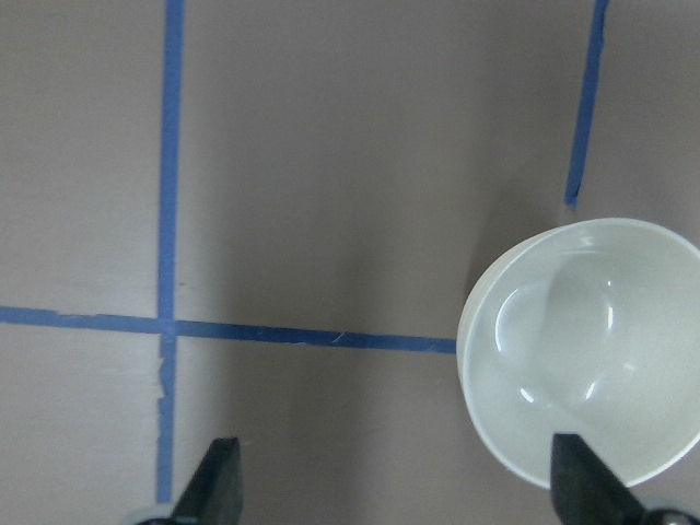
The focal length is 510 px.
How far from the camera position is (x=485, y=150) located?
335 millimetres

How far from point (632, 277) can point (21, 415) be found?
421 millimetres

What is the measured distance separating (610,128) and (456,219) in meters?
0.118

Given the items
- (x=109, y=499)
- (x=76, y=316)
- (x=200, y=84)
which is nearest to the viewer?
(x=200, y=84)

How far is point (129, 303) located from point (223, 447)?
23.2 cm

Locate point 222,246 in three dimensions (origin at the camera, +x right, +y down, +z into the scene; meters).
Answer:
(-0.086, -0.012, 0.335)

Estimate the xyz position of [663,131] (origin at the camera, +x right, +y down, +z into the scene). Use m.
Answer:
(0.209, -0.089, 0.340)

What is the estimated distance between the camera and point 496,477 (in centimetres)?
38.4

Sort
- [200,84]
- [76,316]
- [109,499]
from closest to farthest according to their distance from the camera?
[200,84], [76,316], [109,499]

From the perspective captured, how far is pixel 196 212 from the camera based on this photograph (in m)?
0.330

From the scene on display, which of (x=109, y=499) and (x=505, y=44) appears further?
(x=109, y=499)

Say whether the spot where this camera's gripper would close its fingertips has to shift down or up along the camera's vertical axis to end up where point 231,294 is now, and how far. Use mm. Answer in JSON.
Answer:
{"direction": "up", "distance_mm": 37}

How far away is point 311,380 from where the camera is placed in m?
0.356

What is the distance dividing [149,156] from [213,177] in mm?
42

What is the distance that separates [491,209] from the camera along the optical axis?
1.124 feet

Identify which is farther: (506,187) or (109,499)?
(109,499)

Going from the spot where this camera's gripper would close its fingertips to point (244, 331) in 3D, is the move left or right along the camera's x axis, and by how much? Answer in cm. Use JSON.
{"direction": "left", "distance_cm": 8.6}

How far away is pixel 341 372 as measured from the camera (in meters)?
0.357

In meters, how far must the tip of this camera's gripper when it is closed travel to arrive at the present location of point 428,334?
0.201

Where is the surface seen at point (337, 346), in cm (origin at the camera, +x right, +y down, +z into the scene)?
(-1.1, 5.7, 35.3)

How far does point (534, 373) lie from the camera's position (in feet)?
1.124

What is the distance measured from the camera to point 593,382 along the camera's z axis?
0.347m

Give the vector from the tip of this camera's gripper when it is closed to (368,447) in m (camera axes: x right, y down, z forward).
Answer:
(-0.001, 0.076, 0.210)

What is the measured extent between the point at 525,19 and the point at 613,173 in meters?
0.117

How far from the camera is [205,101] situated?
0.317m

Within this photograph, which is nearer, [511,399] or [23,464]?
[511,399]

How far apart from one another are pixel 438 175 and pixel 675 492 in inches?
12.49
